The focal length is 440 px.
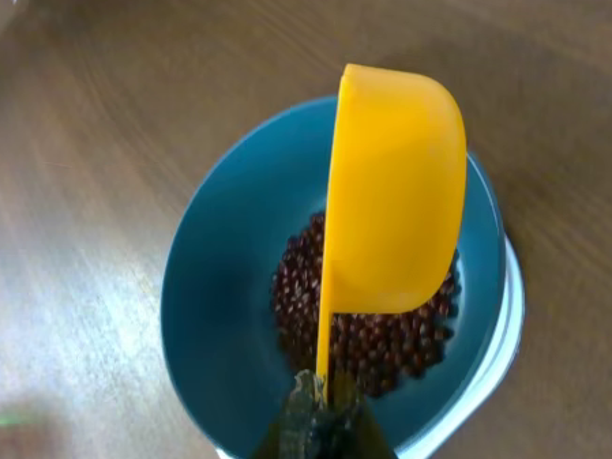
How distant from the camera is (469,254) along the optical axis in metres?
0.209

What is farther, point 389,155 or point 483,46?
point 483,46

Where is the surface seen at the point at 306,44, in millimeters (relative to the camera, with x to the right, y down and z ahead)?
(0, -164, 392)

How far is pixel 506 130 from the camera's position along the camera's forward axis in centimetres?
27.6

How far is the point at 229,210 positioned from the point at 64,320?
0.274 metres

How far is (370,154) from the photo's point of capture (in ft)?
0.289

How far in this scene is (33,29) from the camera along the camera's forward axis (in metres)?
0.704

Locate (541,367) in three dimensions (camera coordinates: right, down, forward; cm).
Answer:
(12.4, 7.2, 22.4)

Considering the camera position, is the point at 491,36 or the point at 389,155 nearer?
the point at 389,155

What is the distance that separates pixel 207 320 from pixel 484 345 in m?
0.148

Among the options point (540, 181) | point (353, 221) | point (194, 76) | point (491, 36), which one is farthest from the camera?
point (194, 76)

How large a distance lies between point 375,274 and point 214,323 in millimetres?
172

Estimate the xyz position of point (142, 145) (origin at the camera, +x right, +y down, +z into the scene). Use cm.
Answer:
(-16.7, -8.6, 46.2)

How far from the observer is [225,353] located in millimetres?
238

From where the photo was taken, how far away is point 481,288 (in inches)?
7.65

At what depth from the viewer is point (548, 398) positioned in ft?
0.715

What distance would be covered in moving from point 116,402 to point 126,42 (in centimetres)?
41.6

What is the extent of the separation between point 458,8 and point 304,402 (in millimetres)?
335

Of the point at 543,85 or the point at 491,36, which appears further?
the point at 491,36

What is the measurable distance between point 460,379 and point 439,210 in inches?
4.21

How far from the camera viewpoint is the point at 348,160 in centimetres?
8.8

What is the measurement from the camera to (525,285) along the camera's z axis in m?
0.241

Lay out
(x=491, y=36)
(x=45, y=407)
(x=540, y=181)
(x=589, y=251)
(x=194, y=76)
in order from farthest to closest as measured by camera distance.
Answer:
(x=194, y=76)
(x=45, y=407)
(x=491, y=36)
(x=540, y=181)
(x=589, y=251)
